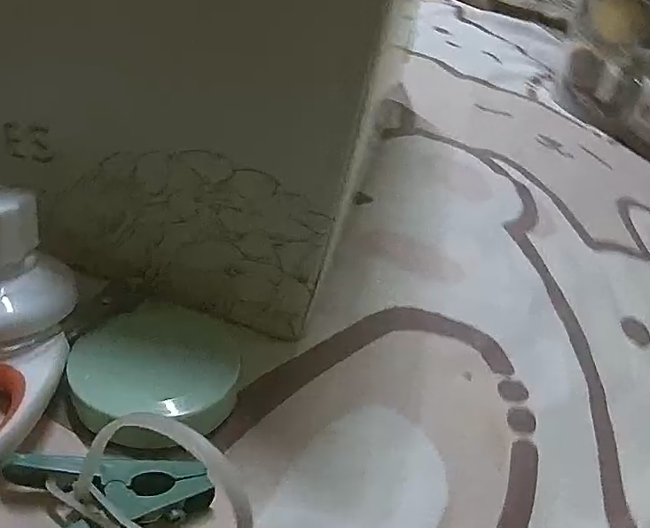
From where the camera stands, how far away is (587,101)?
0.504m

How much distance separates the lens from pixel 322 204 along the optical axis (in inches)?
5.76

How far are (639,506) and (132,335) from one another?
0.183 meters

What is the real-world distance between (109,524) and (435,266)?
0.168 meters

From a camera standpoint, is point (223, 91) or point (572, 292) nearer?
point (223, 91)

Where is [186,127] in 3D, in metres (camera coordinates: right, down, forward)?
(-0.035, -0.037, 0.140)

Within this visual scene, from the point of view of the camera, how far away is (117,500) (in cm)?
10.7

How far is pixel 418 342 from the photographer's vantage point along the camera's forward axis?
0.191 m

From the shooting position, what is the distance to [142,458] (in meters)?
0.126

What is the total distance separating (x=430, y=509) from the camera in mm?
139

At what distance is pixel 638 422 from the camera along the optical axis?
19.5 centimetres

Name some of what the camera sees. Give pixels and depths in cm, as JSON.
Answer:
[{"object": "round green case", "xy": [150, 365], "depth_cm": 14.2}, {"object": "green peg", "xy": [112, 497], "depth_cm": 10.8}]

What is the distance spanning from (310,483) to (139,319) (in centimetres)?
7.0

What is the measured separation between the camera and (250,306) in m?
0.173

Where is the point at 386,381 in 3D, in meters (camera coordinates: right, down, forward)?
(0.020, 0.037, 0.173)

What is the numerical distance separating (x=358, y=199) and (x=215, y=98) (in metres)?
0.132

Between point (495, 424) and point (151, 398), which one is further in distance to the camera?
point (495, 424)

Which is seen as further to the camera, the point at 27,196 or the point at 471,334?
the point at 471,334
